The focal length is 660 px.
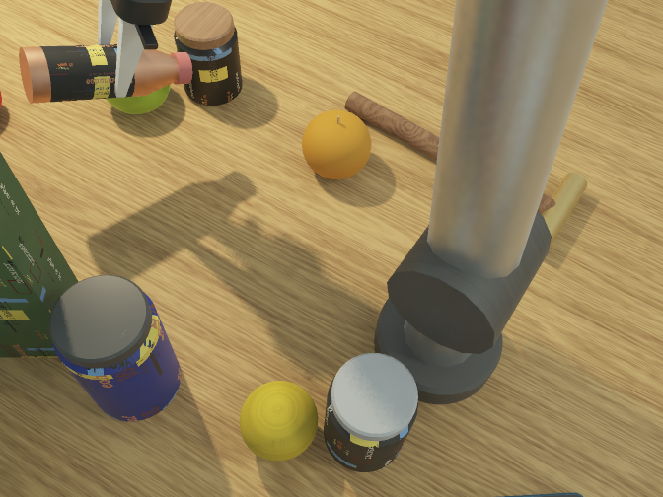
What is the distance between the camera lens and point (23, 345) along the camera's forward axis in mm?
598

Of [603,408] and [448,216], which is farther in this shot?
[603,408]

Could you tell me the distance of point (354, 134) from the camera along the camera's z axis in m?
0.694

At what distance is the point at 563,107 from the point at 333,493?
385mm

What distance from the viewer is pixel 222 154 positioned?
756 millimetres

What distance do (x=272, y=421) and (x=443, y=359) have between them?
0.159 meters

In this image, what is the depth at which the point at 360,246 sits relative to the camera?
0.700 metres

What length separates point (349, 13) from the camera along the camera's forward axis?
89.0 centimetres

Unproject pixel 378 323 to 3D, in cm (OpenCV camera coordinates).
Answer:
(4.4, 7.1, 61.9)

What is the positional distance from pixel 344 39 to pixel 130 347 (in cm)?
53.6

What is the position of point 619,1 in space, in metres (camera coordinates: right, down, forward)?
(0.411, -0.354, 0.931)

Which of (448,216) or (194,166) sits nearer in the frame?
(448,216)

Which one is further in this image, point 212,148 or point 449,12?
point 449,12

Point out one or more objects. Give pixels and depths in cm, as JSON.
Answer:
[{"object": "bottle", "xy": [95, 72], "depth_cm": 59.3}, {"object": "ball", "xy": [278, 420], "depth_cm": 53.5}, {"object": "jar", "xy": [369, 411], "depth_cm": 49.6}]

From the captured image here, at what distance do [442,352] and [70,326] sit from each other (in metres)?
0.299

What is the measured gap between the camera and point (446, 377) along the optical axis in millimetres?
591

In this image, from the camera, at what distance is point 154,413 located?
590 millimetres

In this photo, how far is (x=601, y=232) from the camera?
0.723m
